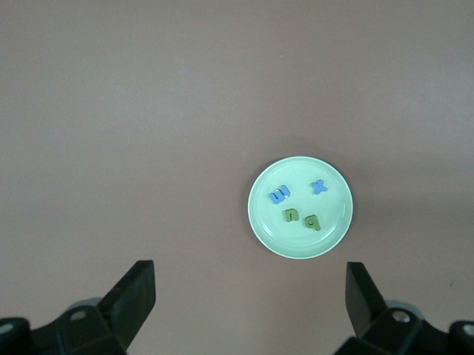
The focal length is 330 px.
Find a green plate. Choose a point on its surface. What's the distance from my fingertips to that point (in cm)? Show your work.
Where the fingertips would meet: at (250, 280), depth ≈ 16.4 cm
Green plate: at (300, 206), depth ≈ 64.0 cm
Ahead = object depth − fingertip depth = 64.0 − 16.4 = 47.6 cm
Right of the fingertips ≈ 6.8 cm
Down from the fingertips ≈ 3.4 cm
Total distance = √(ahead² + right² + down²) = √(47.6² + 6.8² + 3.4²) = 48.2 cm
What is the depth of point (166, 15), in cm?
61.3
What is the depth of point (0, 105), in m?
0.630
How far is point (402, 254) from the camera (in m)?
0.651
